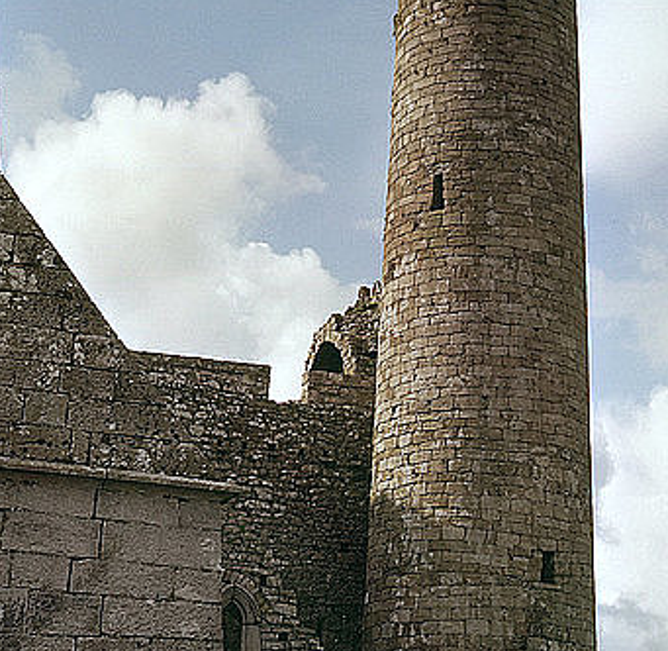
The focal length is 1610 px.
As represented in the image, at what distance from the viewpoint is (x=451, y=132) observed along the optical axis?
19882mm

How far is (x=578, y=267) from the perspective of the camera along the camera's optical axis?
1999 cm

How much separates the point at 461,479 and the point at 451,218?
3.22 metres

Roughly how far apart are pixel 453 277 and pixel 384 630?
423 centimetres

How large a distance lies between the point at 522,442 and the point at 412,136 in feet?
13.9

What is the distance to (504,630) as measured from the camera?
1801cm

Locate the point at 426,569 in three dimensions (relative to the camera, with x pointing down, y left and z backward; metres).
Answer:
(2.79, -1.05, -18.41)

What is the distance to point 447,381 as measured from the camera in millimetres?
18937

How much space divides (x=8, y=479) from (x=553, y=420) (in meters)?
12.6

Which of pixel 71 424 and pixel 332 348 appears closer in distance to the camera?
pixel 71 424

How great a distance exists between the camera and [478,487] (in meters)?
18.4

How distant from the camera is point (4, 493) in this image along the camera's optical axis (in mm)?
6996

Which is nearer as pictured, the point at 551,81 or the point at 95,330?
the point at 95,330

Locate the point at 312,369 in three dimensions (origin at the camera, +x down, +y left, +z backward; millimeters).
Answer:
(651, 316, -23861)

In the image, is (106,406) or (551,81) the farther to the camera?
(551,81)

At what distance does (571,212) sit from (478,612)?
521 centimetres

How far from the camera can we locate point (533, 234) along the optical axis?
19.5 meters

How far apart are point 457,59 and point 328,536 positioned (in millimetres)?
6243

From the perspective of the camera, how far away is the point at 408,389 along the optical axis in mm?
19314

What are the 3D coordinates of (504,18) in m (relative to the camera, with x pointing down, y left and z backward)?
(-3.86, -2.15, -20.24)

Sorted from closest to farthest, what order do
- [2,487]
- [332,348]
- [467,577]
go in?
[2,487] → [467,577] → [332,348]

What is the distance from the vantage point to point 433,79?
66.5ft

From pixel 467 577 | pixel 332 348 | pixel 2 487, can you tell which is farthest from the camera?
pixel 332 348
